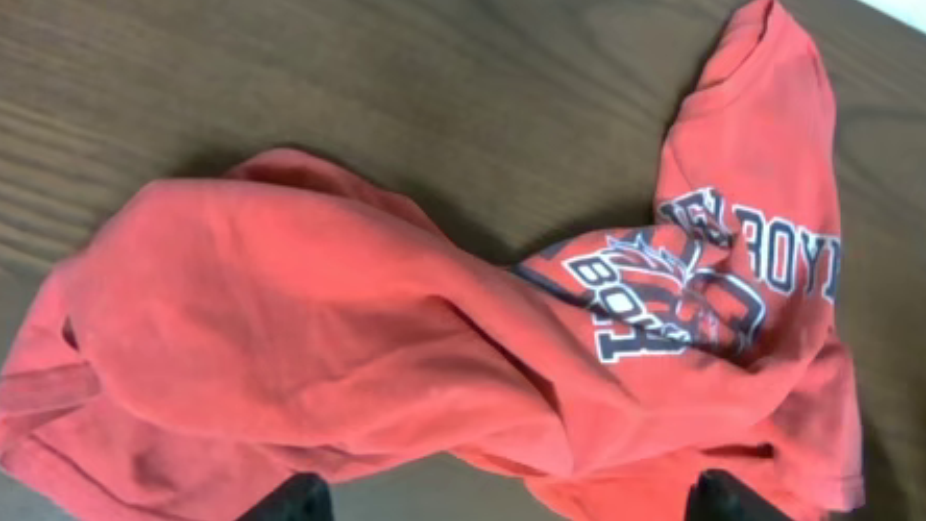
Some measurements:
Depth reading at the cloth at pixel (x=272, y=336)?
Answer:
~31.2 cm.
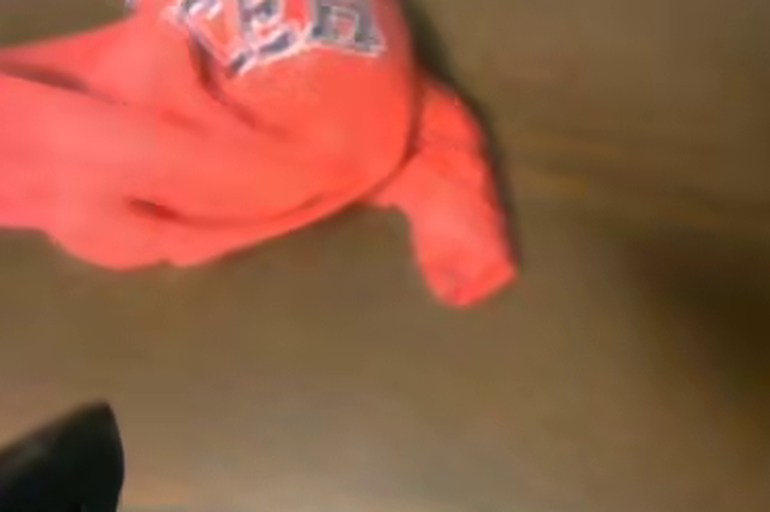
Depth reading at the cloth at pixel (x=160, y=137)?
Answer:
~33.9 cm.
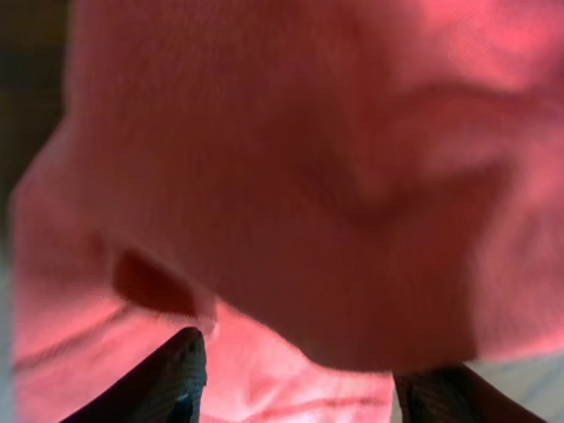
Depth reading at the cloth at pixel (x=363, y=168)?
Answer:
~13.3 cm.
